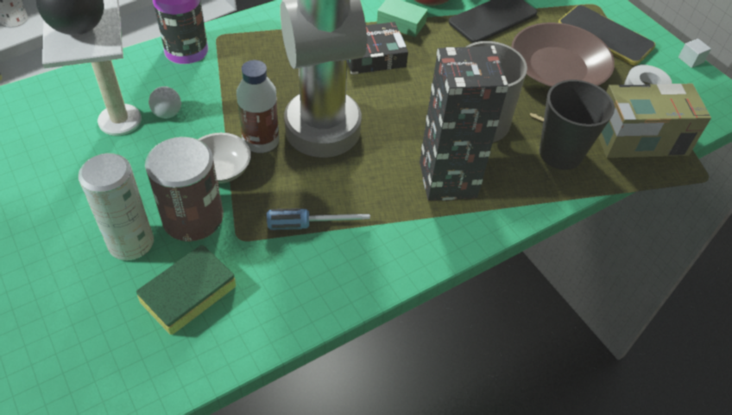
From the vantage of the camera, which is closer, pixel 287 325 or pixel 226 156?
pixel 287 325

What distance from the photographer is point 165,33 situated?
39.28 inches

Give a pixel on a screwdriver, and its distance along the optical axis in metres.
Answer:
(302, 219), 0.842 metres

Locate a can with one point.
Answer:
(185, 188)

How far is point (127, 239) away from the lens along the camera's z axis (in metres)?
0.786

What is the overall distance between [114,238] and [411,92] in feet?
1.532

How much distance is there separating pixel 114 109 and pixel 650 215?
1.076 metres

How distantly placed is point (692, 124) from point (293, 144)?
0.525 m

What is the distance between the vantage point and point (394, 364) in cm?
171.8

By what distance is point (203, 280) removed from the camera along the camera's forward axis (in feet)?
2.558

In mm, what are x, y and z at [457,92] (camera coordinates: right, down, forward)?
(98, -124, 751)

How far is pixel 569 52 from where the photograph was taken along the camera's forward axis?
108.9 centimetres

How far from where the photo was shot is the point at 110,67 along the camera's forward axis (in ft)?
2.873

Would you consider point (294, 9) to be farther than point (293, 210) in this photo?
No

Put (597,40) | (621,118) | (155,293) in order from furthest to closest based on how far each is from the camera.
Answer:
(597,40) → (621,118) → (155,293)

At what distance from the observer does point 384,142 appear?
95.7 centimetres

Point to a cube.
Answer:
(694, 53)

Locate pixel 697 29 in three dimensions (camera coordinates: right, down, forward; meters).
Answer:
(0.561, -0.301, 1.187)

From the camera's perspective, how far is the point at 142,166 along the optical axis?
910 mm

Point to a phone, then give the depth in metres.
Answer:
(611, 35), 1.115 metres

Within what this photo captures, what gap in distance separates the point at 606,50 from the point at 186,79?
0.631 m
